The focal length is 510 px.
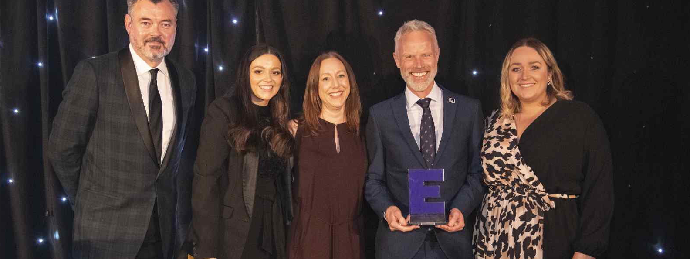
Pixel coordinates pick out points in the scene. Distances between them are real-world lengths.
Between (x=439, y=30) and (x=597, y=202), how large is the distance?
1.34 m

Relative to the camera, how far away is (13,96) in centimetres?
294

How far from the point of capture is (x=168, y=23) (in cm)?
252

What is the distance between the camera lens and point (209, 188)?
2.36 metres

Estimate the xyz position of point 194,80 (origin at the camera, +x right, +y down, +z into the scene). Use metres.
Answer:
(-0.82, -0.27, 2.79)

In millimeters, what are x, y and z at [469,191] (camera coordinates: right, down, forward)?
(587, 292, 2391)

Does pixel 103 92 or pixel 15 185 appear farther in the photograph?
pixel 15 185

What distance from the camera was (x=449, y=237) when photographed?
2.38 metres

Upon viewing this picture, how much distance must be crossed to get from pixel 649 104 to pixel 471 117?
131 cm

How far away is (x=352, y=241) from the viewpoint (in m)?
2.48

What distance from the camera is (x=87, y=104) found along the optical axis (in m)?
2.33

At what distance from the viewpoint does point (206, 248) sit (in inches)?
92.6

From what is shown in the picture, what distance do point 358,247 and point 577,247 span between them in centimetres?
100

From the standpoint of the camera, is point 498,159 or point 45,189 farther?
point 45,189

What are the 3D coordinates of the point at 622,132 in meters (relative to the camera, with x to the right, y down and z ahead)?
(1.66, 0.02, 3.04)

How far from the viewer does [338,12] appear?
3076mm

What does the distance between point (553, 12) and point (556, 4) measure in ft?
0.18

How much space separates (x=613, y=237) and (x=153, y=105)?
271 centimetres

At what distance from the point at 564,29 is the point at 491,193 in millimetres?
1226

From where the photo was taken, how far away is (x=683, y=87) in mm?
2979

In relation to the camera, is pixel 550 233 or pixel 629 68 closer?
pixel 550 233
